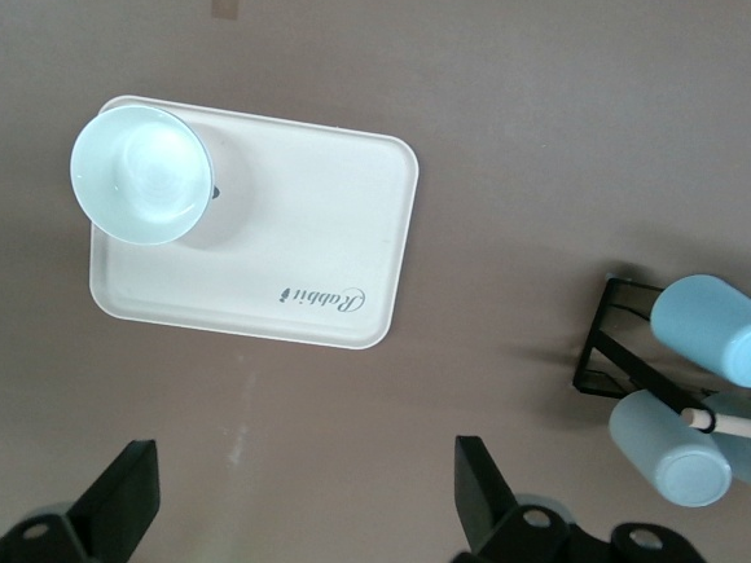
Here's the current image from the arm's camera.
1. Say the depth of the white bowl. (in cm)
~46.7 cm
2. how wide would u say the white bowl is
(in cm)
~11.8 cm
